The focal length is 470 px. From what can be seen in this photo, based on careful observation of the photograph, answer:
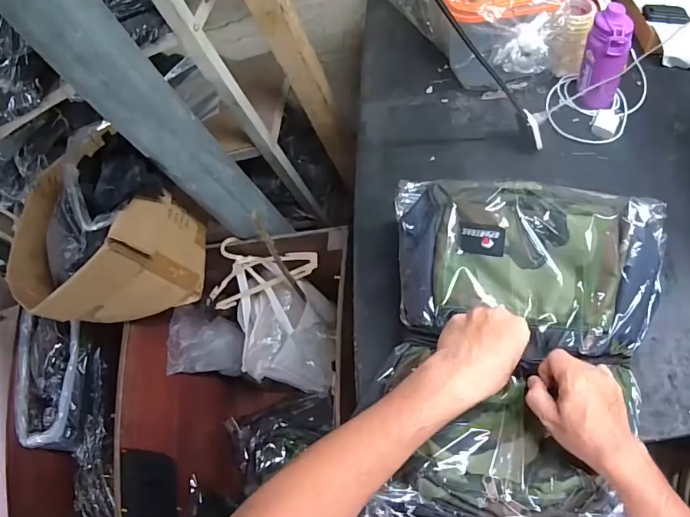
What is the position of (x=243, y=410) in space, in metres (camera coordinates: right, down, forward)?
(-0.351, 0.480, 1.470)

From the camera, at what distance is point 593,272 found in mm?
508

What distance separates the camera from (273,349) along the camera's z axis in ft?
3.83

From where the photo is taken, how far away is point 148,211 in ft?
2.78

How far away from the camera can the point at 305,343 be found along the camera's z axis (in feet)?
3.85

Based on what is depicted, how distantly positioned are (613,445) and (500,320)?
6.72 inches

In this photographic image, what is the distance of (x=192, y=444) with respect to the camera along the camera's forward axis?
127.1 centimetres

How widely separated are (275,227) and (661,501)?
943 mm

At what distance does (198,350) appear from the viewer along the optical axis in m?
1.29

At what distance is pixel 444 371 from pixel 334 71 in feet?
4.37

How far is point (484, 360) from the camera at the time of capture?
0.41 m

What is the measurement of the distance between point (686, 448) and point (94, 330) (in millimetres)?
1672

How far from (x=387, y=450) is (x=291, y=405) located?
1.09 metres

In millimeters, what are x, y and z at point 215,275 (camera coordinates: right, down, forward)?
(-330, 35, 1158)

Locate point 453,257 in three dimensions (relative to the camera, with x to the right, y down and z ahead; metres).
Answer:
(0.134, -0.002, 0.575)

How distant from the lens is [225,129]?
4.637 ft

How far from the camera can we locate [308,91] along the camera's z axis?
109.6cm

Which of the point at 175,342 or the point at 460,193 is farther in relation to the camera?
the point at 175,342

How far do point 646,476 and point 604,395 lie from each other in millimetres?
97
